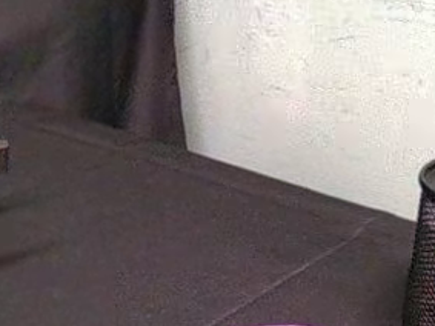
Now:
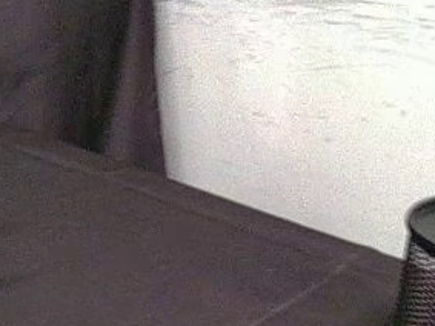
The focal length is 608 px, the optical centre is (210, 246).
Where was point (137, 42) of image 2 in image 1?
[155, 18]
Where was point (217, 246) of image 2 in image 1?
[238, 214]
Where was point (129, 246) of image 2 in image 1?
[154, 215]
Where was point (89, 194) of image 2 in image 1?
[113, 167]
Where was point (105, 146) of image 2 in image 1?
[126, 122]
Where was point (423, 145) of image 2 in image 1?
out of view
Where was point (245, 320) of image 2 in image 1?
[266, 281]
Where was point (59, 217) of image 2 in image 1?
[85, 189]
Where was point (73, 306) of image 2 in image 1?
[102, 271]
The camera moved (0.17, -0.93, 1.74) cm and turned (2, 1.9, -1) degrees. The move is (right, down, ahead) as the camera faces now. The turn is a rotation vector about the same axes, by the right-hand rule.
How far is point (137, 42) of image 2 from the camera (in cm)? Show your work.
Same point in image 1: (155, 18)
Lens distortion: small
With the camera's turn undone = (155, 18) rotated by (-2, -1.9, 1) degrees = (139, 40)
Parallax in x = 139 − 137 = 2 px, too small to triangulate
Depth ≈ 92.9 cm
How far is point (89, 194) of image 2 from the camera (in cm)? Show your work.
Same point in image 1: (113, 167)
Lens distortion: small
With the camera's turn undone = (113, 167) rotated by (-2, -1.9, 1) degrees = (94, 186)
Parallax in y = 186 − 194 = -8 px, too small to triangulate
Depth ≈ 58.3 cm
